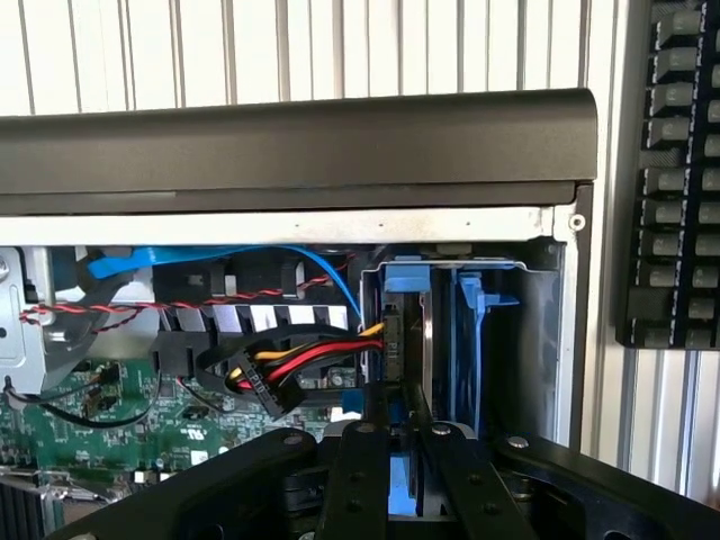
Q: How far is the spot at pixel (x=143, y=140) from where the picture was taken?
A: 15.3 centimeters
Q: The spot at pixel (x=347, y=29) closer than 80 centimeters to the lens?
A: yes
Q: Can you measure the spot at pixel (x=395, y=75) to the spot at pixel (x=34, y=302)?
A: 26.6 centimeters
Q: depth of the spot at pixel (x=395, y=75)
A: 30.7 centimeters
